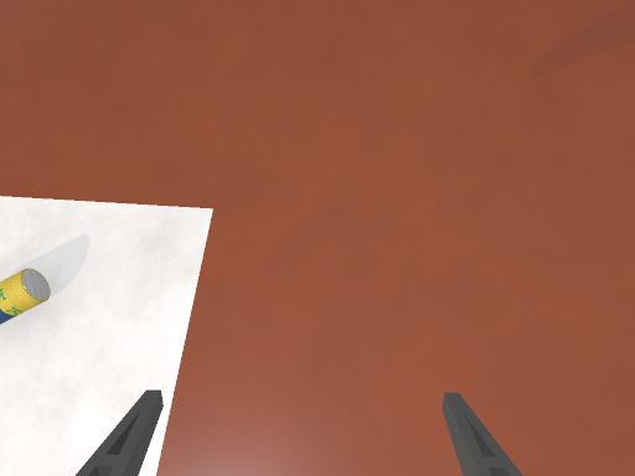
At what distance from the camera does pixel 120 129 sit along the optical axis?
0.35 meters

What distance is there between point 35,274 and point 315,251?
19.9 centimetres

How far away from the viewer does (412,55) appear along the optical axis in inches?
12.73

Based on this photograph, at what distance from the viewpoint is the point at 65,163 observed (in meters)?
0.36

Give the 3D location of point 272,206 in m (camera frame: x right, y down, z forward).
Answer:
(-0.031, -0.022, 0.308)

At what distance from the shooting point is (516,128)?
0.29 metres

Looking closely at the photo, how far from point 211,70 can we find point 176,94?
3.4 centimetres

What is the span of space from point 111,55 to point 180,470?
33.1cm

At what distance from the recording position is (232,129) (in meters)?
0.33

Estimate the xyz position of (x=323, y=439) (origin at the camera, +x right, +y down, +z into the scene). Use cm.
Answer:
(0.3, 11.5, 25.6)

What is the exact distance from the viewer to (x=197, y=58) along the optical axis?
1.188 feet

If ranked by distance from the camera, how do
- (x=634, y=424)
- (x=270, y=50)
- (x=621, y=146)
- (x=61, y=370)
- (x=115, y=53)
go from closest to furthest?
(x=634, y=424) < (x=621, y=146) < (x=61, y=370) < (x=270, y=50) < (x=115, y=53)

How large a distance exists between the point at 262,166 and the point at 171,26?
6.48 inches

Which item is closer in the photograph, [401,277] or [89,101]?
[401,277]

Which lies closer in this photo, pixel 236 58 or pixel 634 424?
pixel 634 424

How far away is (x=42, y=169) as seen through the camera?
35.8 cm

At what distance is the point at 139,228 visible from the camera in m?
0.32
